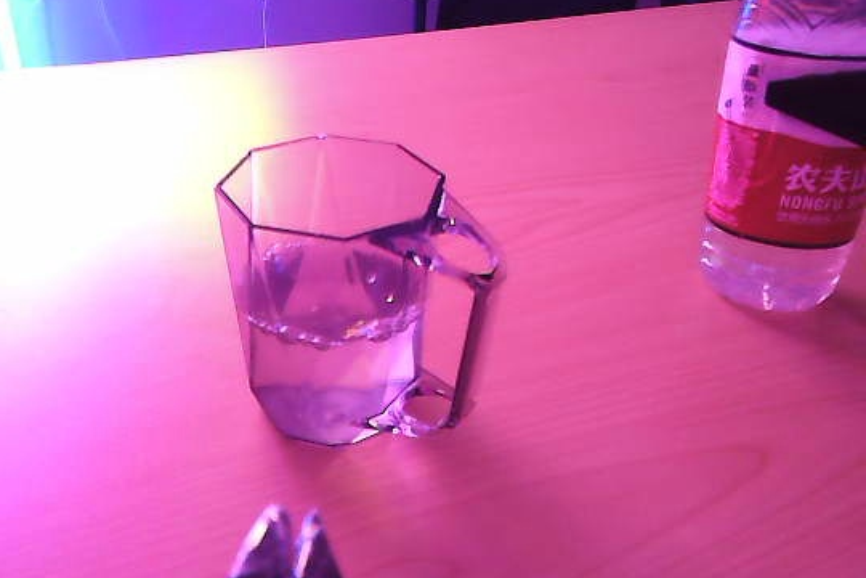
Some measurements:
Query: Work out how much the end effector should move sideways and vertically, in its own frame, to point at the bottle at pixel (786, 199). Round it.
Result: 20 cm right, 6 cm down
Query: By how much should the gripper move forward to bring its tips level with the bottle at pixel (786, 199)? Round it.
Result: About 24 cm
